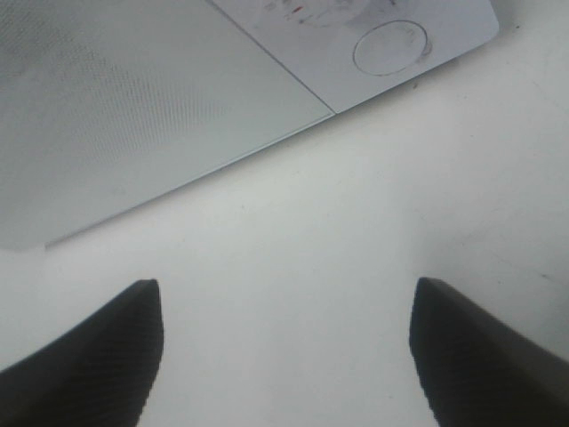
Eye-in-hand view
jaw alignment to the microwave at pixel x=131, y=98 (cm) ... left by 7.9 and up by 3.6
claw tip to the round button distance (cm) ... 15.1
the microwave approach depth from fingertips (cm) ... 14.2
